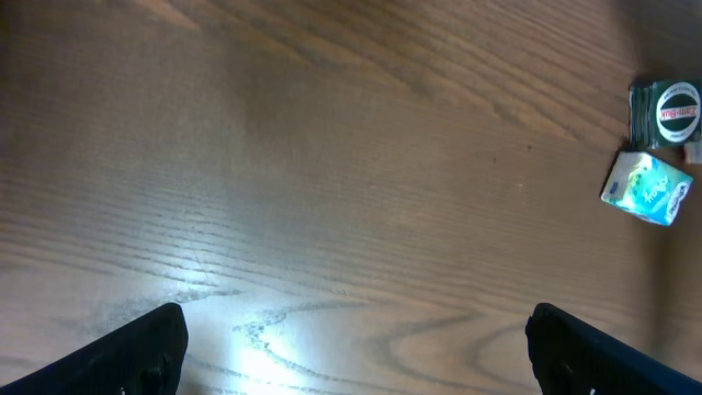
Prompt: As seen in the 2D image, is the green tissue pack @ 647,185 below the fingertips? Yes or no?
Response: No.

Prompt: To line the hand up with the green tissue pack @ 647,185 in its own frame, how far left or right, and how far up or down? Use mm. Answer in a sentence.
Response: Aligning the claw with the green tissue pack @ 647,185 in the gripper's own frame takes 290 mm right and 69 mm down.

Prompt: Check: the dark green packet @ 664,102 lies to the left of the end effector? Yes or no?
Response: No.

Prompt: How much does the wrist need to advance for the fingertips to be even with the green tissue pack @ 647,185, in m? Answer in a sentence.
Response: Along the tool axis, the green tissue pack @ 647,185 sits beyond the tool tip by 0.247 m.

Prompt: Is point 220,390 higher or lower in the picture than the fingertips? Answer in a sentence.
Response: Point 220,390 is lower in the picture.

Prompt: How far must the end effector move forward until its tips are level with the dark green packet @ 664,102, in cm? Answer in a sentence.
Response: In the gripper's forward direction, the gap from the tips to the dark green packet @ 664,102 measures 27.5 cm.

